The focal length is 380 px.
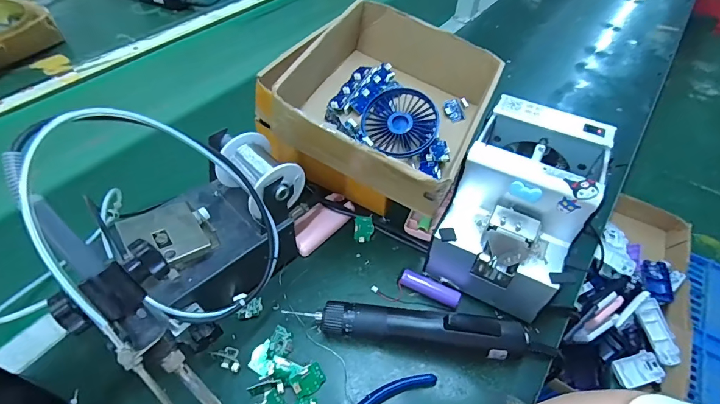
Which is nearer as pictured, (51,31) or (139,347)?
(139,347)

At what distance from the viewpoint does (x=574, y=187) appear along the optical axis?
1.111 ft

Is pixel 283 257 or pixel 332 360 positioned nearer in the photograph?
pixel 332 360

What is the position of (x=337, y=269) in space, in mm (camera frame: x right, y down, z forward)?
(-26, 80, 446)

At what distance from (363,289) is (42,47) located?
2.489 feet

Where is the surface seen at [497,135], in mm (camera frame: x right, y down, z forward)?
(158, -76, 435)

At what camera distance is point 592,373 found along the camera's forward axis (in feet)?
2.206

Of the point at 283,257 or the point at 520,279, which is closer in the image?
the point at 520,279

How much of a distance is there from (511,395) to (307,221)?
0.939 feet

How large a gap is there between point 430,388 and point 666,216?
85.2 centimetres

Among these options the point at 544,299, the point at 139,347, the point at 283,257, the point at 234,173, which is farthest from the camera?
the point at 283,257

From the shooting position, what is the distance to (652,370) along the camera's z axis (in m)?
0.673

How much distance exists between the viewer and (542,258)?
369mm

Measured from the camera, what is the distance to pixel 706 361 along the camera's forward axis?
0.716 metres

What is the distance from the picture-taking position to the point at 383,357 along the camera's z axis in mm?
386

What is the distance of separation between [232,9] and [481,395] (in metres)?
0.915

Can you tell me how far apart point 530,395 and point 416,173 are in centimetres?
24.5

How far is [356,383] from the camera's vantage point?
0.369m

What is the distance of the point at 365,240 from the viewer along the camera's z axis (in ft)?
1.548

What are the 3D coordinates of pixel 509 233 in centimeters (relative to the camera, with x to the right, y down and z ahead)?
(14.2, 3.0, 36.3)

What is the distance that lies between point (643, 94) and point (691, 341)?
479 mm

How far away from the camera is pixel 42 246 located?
0.210m

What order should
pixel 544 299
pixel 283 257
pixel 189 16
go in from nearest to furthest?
pixel 544 299 → pixel 283 257 → pixel 189 16
